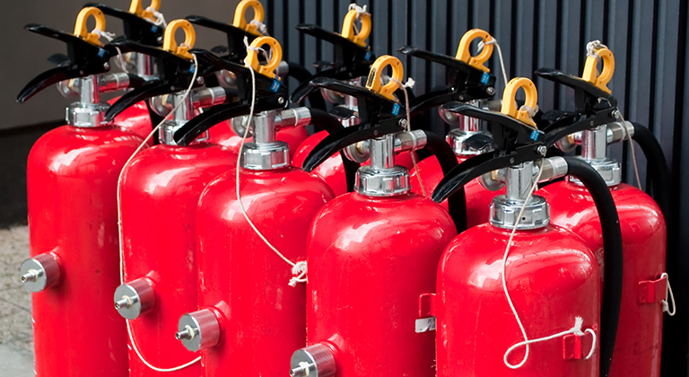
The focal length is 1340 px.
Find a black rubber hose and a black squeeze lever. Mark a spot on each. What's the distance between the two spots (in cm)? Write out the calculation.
Black rubber hose: pixel (449, 165), depth ~ 153.5 cm
Black squeeze lever: pixel (244, 91), depth ~ 155.8 cm
Gap across the image ~ 25.2 cm
Depth gap = 155.8 - 153.5 = 2.3 cm
Distance = sqrt(gap across the image**2 + depth gap**2) = sqrt(25.2**2 + 2.3**2) = 25.3 cm
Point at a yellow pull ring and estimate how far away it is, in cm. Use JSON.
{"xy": [512, 103], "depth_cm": 135.2}
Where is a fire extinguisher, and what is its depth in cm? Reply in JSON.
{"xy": [468, 127], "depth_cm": 161.7}
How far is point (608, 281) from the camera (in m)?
1.40
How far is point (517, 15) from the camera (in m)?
1.70
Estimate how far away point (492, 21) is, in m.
1.74
